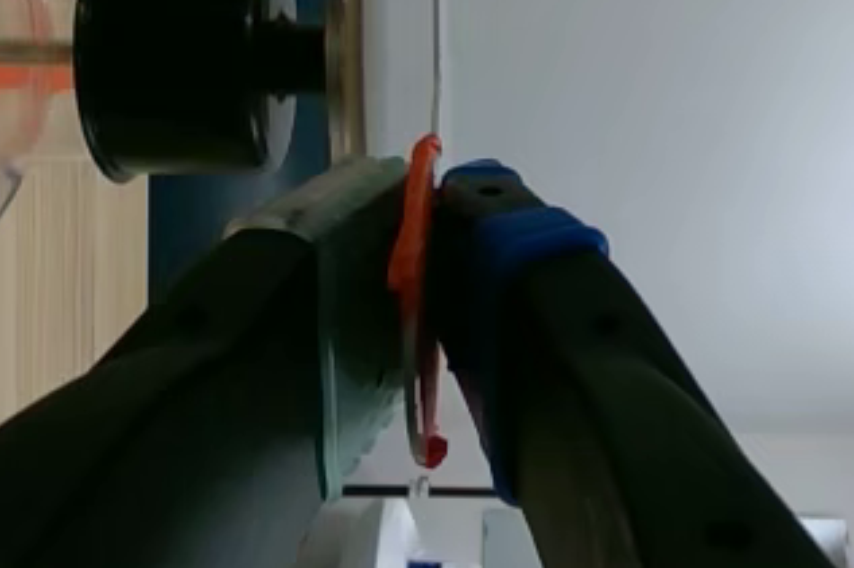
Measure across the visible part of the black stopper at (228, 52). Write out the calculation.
Physical size ≈ 3.6 cm
Edge pixels: (74, 52), (324, 52)
Size in pixels = 324 - 74 = 250 px
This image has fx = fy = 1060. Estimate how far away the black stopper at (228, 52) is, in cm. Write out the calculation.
Distance from the camera = focal length · physical size / size in pixels = 1060 · 3.6 / 250 = 15.3 cm
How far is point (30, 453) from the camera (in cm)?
7.0
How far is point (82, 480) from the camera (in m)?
0.068
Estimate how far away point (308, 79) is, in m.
0.165
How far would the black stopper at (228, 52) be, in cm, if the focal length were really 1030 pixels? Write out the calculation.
Distance from the camera = focal length · physical size / size in pixels = 1030 · 3.6 / 250 = 14.8 cm
